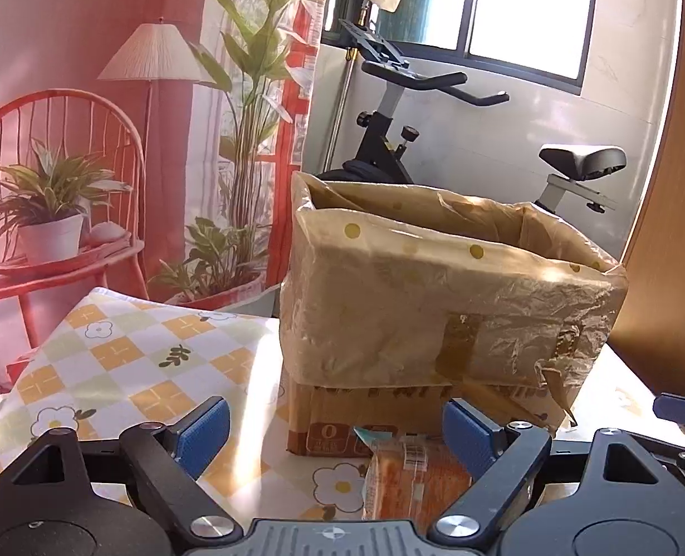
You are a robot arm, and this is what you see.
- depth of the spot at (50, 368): 0.40 metres
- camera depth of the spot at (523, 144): 1.22 metres
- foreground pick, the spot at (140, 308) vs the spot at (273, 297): the spot at (140, 308)
